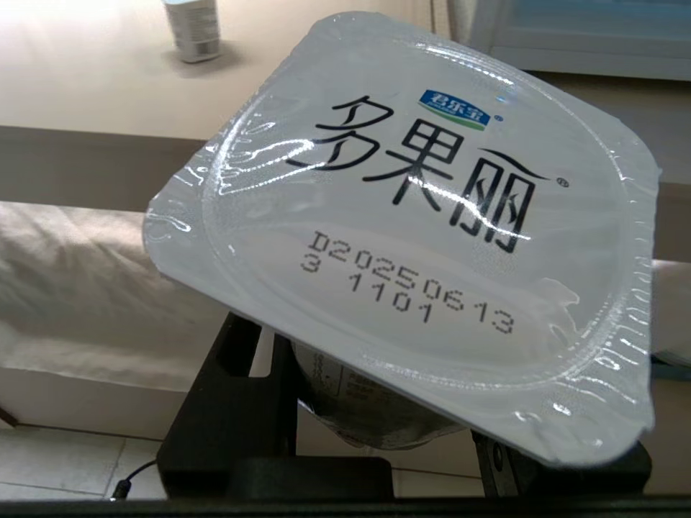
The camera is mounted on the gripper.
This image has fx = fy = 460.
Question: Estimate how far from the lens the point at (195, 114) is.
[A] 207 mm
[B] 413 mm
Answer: B

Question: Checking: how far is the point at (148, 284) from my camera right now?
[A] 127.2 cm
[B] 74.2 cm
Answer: B

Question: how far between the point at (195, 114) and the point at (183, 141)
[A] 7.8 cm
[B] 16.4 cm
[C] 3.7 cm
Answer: C

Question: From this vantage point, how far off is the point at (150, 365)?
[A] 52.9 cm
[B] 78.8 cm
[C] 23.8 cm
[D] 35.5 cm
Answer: B

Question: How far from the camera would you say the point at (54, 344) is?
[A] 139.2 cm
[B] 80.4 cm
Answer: B

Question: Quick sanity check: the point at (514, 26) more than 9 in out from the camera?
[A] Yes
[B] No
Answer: A

